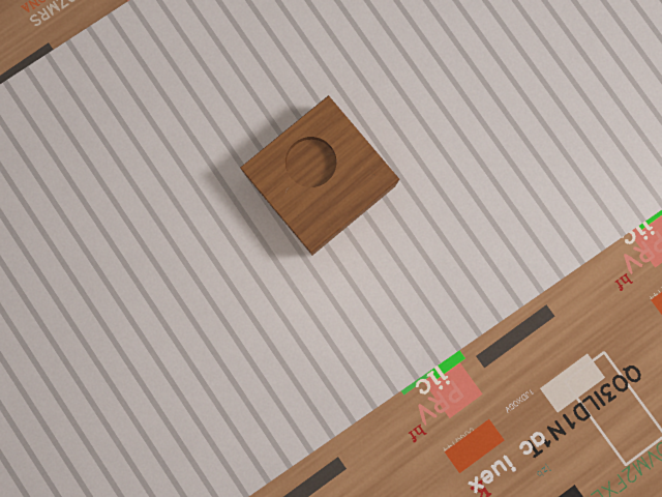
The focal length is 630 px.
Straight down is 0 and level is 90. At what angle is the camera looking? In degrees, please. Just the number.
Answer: 4
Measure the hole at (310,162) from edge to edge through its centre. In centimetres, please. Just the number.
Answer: 3
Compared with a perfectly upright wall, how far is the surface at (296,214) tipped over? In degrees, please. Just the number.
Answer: 90
